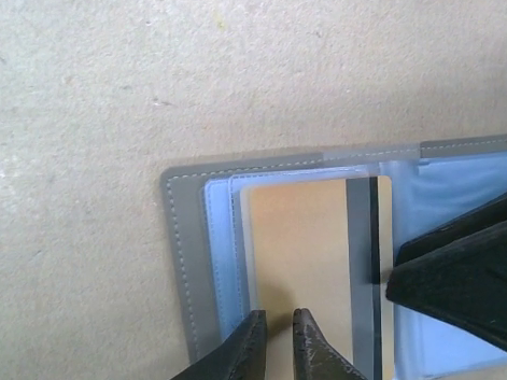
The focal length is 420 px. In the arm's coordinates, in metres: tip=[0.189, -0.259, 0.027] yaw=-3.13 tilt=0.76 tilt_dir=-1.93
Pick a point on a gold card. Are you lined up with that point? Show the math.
Gold card: pixel (297, 234)
Spot straight below the gripper: (271, 310)
Offset right in the picture ≈ 0.010 m
Offset up in the picture ≈ 0.029 m
Picture right, in the arm's axes = (cos(yaw), sin(yaw)) = (cos(-3.13), sin(-3.13)) = (-1.000, -0.012)
Picture up, in the arm's axes = (-sin(yaw), cos(yaw)) = (0.012, -1.000)
Move = offset right × picture right + offset up × picture up = 0.010 × (-1.000, -0.012) + 0.029 × (0.012, -1.000) = (-0.010, -0.029) m
Target = tip + move = (0.189, -0.259) + (-0.010, -0.029) = (0.179, -0.288) m
Length of the move = √((-0.010)² + (-0.029)²) = 0.031 m
Lined up (within 0.02 m)? 0.031 ≥ 0.02, so no
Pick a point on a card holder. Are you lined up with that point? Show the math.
Card holder: pixel (184, 256)
Spot straight below the gripper: (271, 310)
Offset right in the picture ≈ -0.031 m
Offset up in the picture ≈ 0.021 m
Picture right, in the arm's axes = (cos(yaw), sin(yaw)) = (cos(-3.13), sin(-3.13)) = (-1.000, -0.012)
Picture up, in the arm's axes = (-sin(yaw), cos(yaw)) = (0.012, -1.000)
Move = offset right × picture right + offset up × picture up = -0.031 × (-1.000, -0.012) + 0.021 × (0.012, -1.000) = (0.031, -0.021) m
Target = tip + move = (0.189, -0.259) + (0.031, -0.021) = (0.220, -0.280) m
Length of the move = √(0.031² + (-0.021)²) = 0.037 m
Lined up (within 0.02 m)? 0.037 ≥ 0.02, so no
